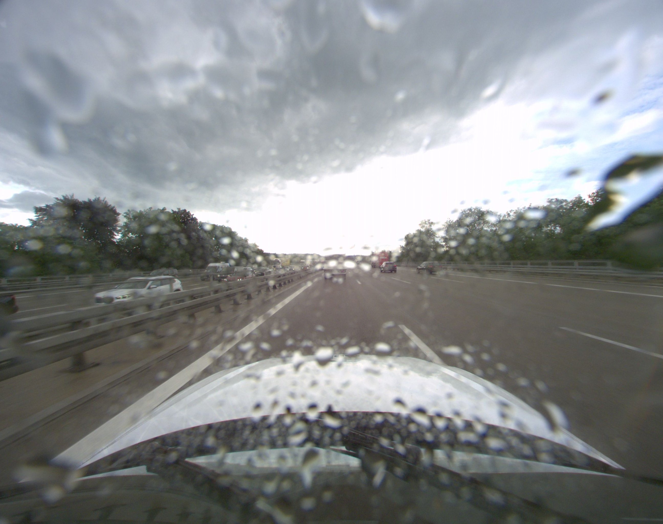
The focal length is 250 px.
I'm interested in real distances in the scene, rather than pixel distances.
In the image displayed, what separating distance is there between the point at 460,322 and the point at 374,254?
222 ft

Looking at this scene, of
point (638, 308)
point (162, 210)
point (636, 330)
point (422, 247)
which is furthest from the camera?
point (422, 247)

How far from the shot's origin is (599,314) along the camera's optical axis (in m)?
6.73

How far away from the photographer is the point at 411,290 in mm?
13156

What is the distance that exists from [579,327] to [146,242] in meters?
64.6

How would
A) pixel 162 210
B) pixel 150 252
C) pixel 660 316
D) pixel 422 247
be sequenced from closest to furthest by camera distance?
1. pixel 660 316
2. pixel 150 252
3. pixel 162 210
4. pixel 422 247

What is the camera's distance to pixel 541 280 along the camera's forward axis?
17709 mm

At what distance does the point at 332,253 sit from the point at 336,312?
15.3m

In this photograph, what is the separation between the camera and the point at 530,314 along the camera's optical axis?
682 centimetres

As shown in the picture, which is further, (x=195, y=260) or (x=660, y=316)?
(x=195, y=260)

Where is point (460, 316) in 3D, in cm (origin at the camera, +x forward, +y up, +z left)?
(671, -150, -335)

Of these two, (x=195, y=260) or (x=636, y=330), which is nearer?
(x=636, y=330)

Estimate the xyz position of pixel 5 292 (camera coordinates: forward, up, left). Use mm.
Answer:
(3823, -490, 5091)

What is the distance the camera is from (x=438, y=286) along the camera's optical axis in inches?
583

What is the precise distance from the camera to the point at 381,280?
20.6 meters

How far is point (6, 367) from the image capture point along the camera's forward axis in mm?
2555

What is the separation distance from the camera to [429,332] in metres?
5.26

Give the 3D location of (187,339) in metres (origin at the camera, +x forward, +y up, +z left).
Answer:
(4.91, -1.53, 2.95)

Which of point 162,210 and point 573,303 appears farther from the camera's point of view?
point 162,210

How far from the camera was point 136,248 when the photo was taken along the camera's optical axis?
60.2 meters

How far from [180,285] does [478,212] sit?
84.5m

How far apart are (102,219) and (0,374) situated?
7153 centimetres

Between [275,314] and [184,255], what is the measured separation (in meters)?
59.0
